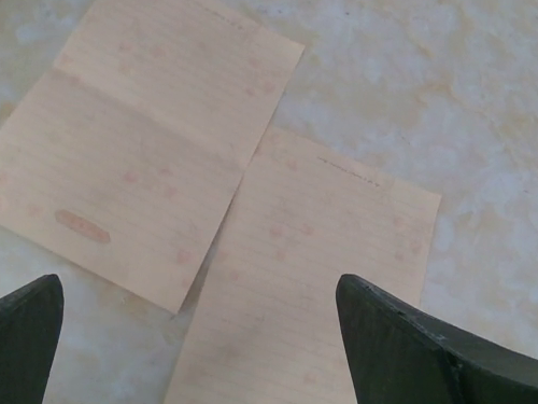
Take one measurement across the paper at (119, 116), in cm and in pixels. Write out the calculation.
True span ≈ 13.8 cm
Edges: (43, 77), (239, 178)
Span in pixels = √((239 - 43)² + (178 - 77)²) = 220 px
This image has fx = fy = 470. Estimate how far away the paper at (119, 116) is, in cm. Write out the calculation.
Distance from the camera = focal length · true span / span in pixels = 470 · 13.8 / 220 = 29.5 cm
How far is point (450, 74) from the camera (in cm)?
35.9
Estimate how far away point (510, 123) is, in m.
0.36
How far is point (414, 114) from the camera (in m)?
0.34
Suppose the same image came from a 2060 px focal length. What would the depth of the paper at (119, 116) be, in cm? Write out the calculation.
Distance from the camera = focal length · true span / span in pixels = 2060 · 13.8 / 220 = 129.2 cm
